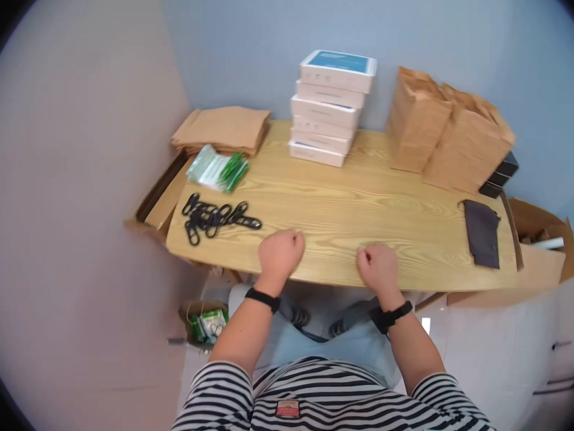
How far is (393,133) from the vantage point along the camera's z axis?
2.130 feet

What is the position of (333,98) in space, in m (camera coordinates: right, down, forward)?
(0.114, -0.296, 0.494)

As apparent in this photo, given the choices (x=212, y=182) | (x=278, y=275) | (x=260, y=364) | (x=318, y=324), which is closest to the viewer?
(x=278, y=275)

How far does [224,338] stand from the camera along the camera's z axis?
36.4cm

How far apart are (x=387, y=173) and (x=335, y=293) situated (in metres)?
0.752

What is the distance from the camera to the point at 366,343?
0.523 metres

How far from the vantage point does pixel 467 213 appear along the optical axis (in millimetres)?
536

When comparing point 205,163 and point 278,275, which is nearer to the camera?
point 278,275

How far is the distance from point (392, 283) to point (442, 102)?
48.8cm

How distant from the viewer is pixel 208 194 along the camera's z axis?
0.632m

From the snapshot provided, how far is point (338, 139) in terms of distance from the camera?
59.5 cm

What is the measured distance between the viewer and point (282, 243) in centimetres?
49.5

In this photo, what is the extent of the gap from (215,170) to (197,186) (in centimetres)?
7.9

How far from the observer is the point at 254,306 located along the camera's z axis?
0.413m

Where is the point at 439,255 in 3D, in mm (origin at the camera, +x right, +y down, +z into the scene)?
(423, 112, 500)

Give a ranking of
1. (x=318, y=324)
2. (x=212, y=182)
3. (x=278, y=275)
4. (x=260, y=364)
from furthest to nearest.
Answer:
(x=318, y=324), (x=212, y=182), (x=260, y=364), (x=278, y=275)

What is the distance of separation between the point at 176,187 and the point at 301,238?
0.449m

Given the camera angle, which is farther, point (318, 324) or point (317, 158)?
point (318, 324)

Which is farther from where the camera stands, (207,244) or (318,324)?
(318,324)

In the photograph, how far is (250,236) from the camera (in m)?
0.560

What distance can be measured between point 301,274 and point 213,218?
27.2cm

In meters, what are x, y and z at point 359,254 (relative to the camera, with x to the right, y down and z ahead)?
(0.170, 0.091, 0.492)

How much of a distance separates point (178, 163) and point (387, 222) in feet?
2.649
